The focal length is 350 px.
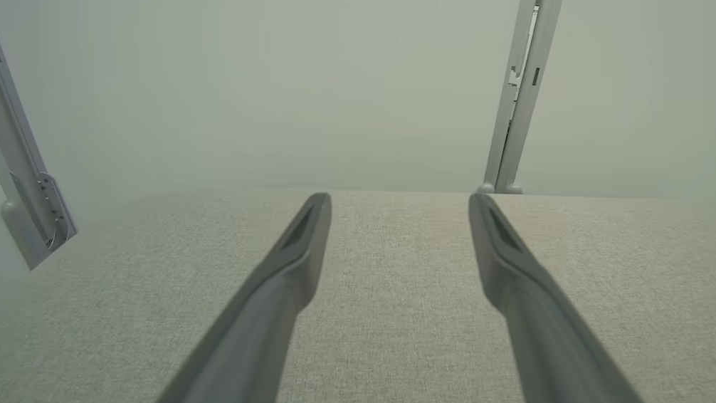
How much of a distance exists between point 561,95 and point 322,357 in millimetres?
683

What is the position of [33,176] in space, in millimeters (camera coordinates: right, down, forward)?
(-709, -55, 778)

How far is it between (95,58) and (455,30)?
2.216 ft

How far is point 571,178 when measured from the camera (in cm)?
75.1

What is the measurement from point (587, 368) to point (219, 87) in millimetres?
740

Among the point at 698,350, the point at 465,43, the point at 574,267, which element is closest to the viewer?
the point at 698,350

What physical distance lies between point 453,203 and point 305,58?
1.330ft

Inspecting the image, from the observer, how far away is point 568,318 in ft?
0.210

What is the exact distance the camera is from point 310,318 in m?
0.277

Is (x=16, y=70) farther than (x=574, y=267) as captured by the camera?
Yes

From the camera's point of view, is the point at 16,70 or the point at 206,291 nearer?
the point at 206,291

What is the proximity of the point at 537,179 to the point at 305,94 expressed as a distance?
54.2 centimetres

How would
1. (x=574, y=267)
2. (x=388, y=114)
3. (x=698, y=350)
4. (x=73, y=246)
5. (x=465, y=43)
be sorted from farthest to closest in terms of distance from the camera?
(x=388, y=114) > (x=465, y=43) > (x=73, y=246) > (x=574, y=267) > (x=698, y=350)

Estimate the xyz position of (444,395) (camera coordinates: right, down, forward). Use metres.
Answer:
(0.056, 0.125, 0.224)

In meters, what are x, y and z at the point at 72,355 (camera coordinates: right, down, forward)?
(-0.204, 0.110, 0.258)

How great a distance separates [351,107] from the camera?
0.692 meters

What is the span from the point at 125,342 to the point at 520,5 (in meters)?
0.727

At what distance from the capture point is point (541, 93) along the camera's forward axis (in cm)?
66.2

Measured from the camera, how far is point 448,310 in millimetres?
282

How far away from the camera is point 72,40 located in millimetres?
643

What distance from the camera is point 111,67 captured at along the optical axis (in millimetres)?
668

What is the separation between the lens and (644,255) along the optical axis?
341mm

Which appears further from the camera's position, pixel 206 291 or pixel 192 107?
pixel 192 107
